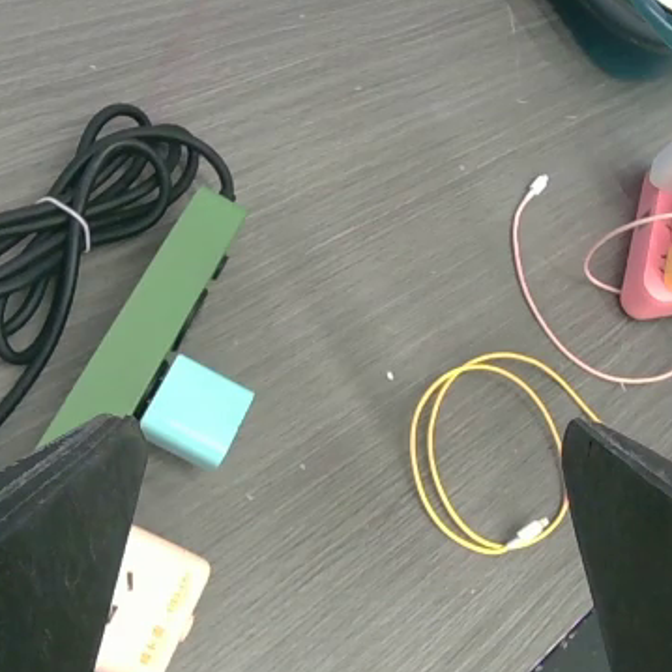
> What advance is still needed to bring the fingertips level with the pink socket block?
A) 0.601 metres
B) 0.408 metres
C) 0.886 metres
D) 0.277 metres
D
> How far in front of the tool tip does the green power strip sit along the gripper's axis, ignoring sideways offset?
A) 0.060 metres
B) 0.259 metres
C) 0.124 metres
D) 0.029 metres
C
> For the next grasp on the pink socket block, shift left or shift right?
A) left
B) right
B
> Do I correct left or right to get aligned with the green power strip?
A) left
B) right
A
